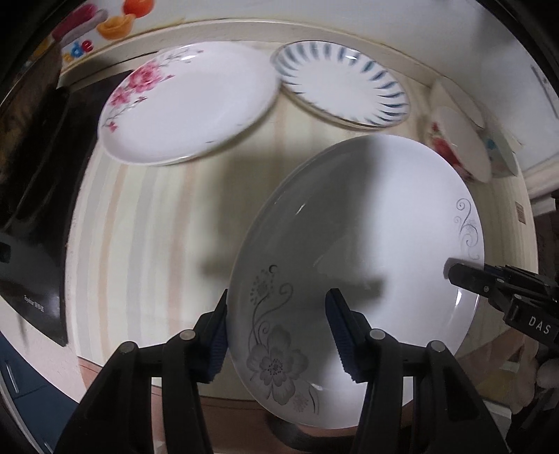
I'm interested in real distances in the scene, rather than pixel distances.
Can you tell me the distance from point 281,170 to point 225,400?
0.826 ft

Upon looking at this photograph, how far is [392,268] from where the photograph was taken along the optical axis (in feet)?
0.463

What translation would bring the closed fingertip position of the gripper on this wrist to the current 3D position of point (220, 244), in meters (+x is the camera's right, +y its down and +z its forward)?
(-0.058, -0.027, 0.071)

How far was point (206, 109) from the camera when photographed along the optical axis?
0.229 metres

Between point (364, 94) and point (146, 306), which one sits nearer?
point (146, 306)

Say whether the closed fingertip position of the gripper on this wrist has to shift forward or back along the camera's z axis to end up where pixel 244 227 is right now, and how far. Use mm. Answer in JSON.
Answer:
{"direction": "forward", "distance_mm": 77}

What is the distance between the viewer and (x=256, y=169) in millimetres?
220

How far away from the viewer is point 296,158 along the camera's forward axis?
228 millimetres

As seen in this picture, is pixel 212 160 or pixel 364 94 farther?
pixel 364 94

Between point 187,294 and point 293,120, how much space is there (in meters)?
0.233

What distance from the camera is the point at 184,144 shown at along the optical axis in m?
0.216

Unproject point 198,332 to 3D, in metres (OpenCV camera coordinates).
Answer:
(-0.033, 0.038, 0.075)

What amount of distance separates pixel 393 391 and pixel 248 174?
0.217 metres

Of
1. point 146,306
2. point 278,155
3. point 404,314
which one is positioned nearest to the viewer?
point 404,314

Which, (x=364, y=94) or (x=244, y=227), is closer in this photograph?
(x=244, y=227)

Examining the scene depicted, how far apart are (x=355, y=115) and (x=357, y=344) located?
28.9 cm

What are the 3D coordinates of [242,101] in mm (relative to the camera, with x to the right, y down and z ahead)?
(-50, -177, 236)

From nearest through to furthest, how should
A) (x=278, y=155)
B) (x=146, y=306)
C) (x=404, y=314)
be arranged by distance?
(x=404, y=314) → (x=146, y=306) → (x=278, y=155)

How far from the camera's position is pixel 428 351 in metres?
0.058

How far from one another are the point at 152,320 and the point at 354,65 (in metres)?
0.491

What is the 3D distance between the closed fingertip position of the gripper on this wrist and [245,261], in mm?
49

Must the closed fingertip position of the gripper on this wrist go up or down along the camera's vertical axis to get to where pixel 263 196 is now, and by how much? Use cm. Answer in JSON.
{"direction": "up", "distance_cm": 7.6}

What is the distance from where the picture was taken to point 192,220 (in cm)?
20.2

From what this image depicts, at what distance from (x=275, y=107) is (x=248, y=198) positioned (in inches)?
5.25

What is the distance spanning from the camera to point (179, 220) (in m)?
0.200

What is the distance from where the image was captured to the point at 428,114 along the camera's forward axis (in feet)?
0.940

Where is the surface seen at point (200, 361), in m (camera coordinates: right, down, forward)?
(-0.029, 0.045, 0.064)
